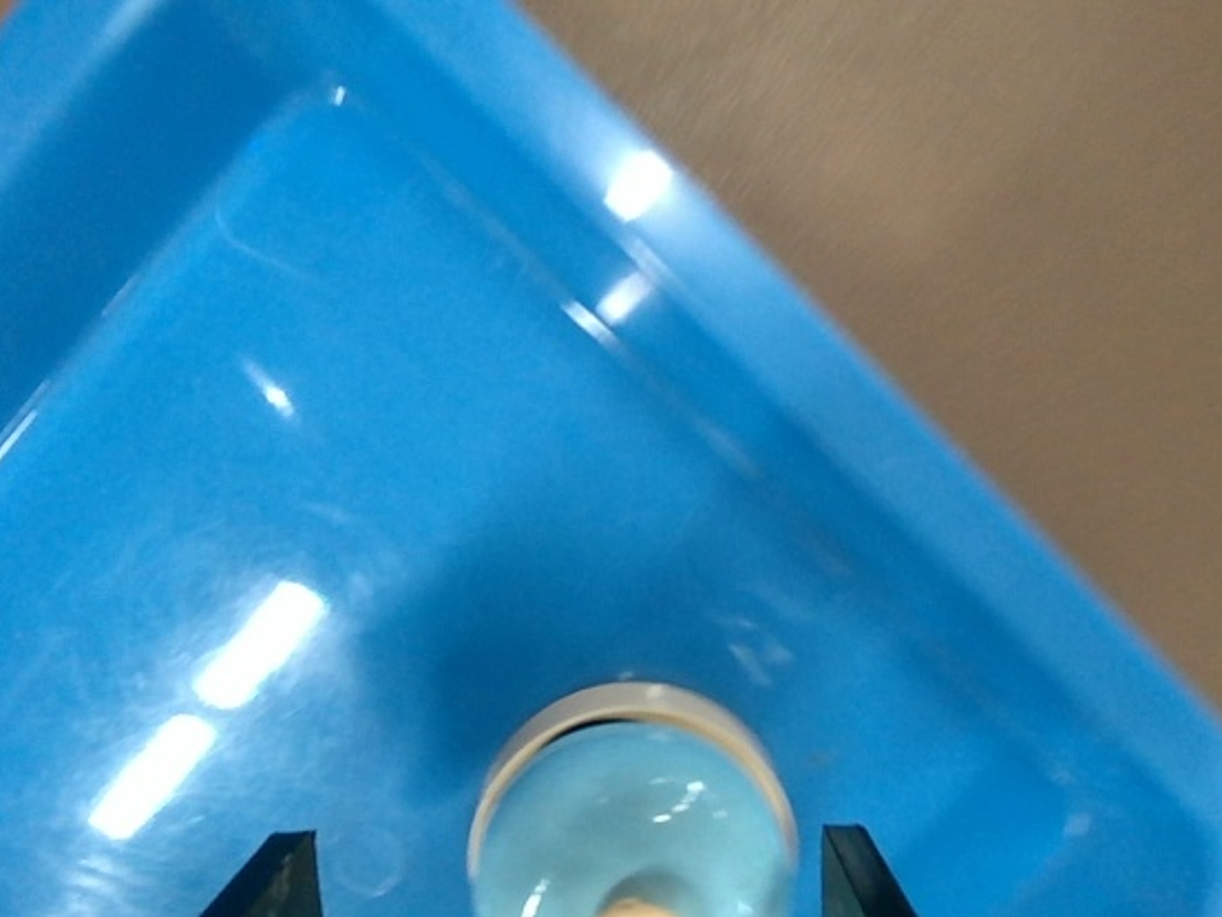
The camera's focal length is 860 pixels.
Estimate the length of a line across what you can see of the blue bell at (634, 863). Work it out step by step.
Real size ~ 6.3 cm
Endpoints: (467, 863), (794, 863)
Apparent size = 794 - 467 = 327 px
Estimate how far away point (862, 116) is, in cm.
16.4
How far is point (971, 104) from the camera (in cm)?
16.4
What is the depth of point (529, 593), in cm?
17.3
